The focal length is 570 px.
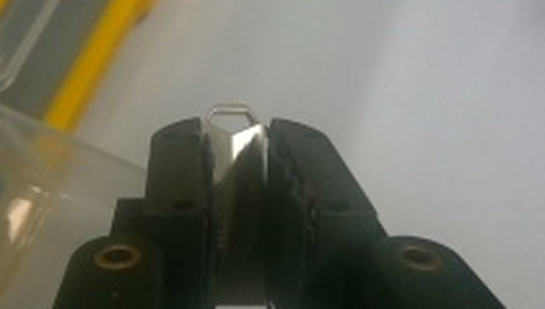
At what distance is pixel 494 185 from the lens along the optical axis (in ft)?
0.952

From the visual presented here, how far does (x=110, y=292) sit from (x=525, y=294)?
25.1 cm

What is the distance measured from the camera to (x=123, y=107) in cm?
28.5

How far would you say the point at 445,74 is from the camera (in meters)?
0.310

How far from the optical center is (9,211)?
0.691ft

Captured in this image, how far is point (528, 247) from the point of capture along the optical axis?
281 mm

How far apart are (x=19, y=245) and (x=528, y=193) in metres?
0.240

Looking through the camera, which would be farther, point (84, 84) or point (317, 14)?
point (317, 14)

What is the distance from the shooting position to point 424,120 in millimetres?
299

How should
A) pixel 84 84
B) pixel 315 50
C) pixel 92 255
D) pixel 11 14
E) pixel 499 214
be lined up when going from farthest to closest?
pixel 315 50, pixel 499 214, pixel 84 84, pixel 11 14, pixel 92 255

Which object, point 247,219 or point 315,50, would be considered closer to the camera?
point 247,219

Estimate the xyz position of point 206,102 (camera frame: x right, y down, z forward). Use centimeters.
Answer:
(-3.5, -2.7, 29.1)

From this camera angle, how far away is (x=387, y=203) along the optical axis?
0.924ft

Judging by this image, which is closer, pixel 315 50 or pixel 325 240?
pixel 325 240

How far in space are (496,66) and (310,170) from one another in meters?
0.256

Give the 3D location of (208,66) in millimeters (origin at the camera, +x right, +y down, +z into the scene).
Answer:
(-35, -47, 299)

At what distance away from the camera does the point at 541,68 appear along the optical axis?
1.037 feet

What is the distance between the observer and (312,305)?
3.14 inches

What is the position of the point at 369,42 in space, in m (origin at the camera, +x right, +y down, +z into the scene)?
(0.050, -0.060, 0.313)

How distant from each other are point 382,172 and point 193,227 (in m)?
0.220

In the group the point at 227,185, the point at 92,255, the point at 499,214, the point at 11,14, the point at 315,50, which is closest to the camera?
the point at 92,255

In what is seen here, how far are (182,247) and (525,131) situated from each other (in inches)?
10.43

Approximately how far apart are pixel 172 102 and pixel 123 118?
0.088 feet
